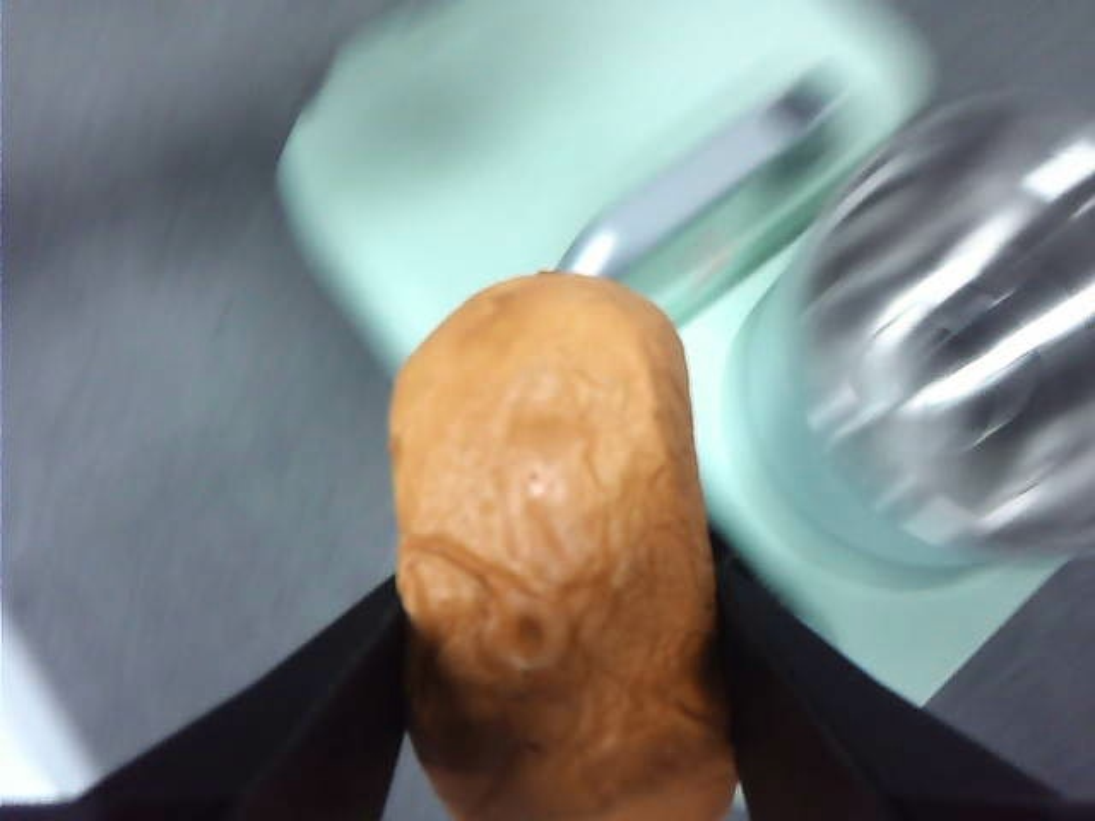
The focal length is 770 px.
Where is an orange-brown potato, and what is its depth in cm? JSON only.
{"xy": [556, 577], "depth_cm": 9.8}
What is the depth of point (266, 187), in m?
0.42
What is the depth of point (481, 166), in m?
0.33
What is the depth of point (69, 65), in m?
0.44
